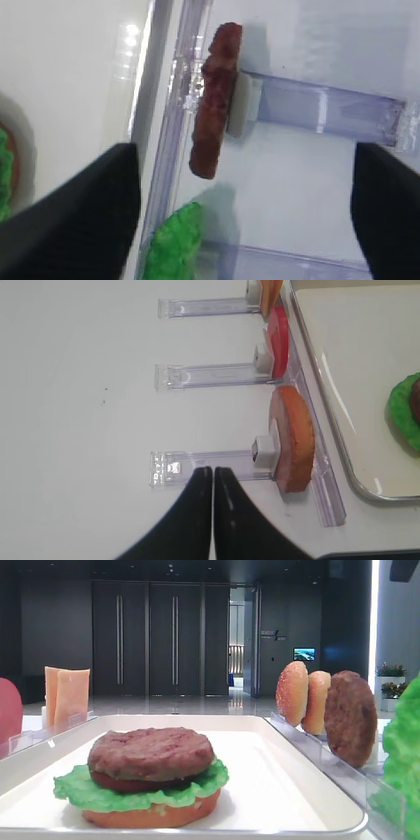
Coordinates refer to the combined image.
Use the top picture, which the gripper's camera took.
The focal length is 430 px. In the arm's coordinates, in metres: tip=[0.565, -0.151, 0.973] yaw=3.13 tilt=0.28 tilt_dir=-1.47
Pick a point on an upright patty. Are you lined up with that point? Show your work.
Upright patty: at (214, 113)
Going straight down, the gripper lands at: (252, 99)
Gap right in the image ≈ -0.018 m
Gap up in the image ≈ 0.001 m
Image right, in the arm's axes = (cos(yaw), sin(yaw)) = (cos(3.13), sin(3.13)) = (-1.000, 0.012)
Image up, in the arm's axes = (-sin(yaw), cos(yaw)) = (-0.012, -1.000)
Move = gap right × image right + gap up × image up = -0.018 × (-1.000, 0.012) + 0.001 × (-0.012, -1.000) = (0.018, -0.001) m
Goal = tip + move = (0.565, -0.151) + (0.018, -0.001) = (0.583, -0.152) m
Length of the move = √(0.018² + (-0.001)²) = 0.018 m
Lined up (within 0.02 m)? 0.018 < 0.02, so yes
